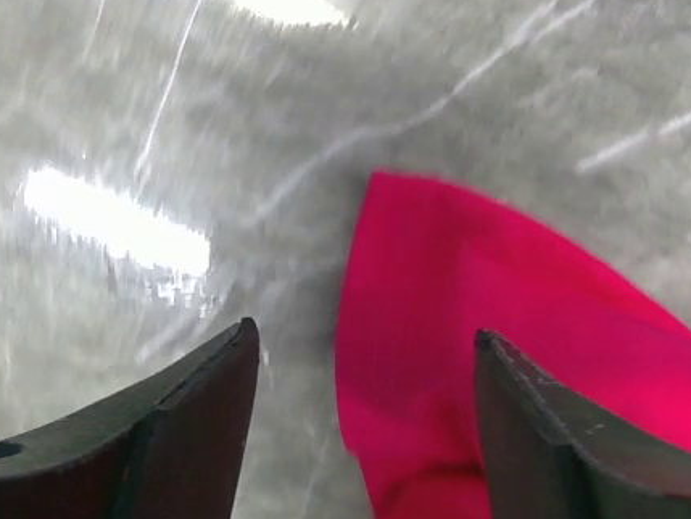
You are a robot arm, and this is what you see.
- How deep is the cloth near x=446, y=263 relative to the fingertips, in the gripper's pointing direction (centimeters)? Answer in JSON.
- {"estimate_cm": 4.1}
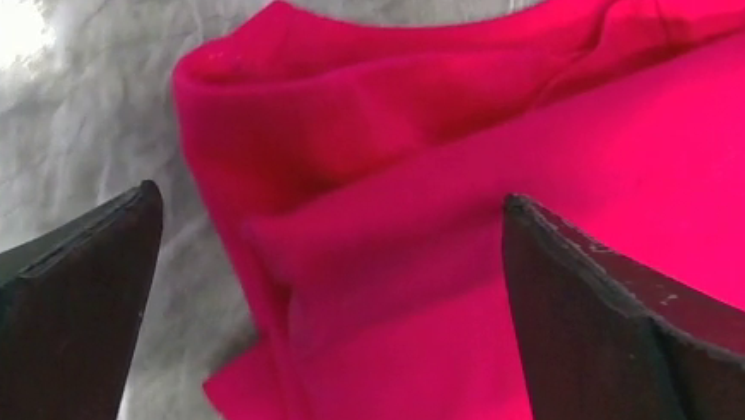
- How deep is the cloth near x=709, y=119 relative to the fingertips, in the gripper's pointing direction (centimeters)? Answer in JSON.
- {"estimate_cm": 4.1}
